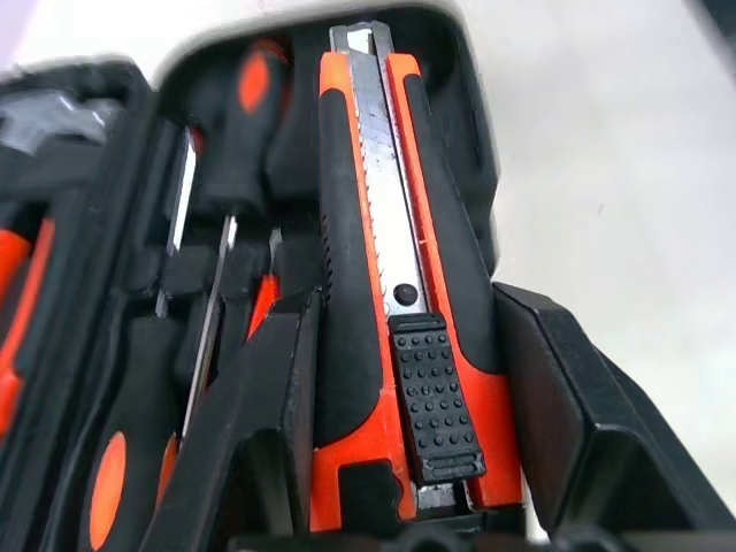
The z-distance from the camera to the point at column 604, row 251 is 0.149 m.
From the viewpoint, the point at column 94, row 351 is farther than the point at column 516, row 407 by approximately 0.064 m.
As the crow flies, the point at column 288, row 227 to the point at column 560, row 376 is 0.120 m.
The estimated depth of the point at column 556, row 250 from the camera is 0.153 m.
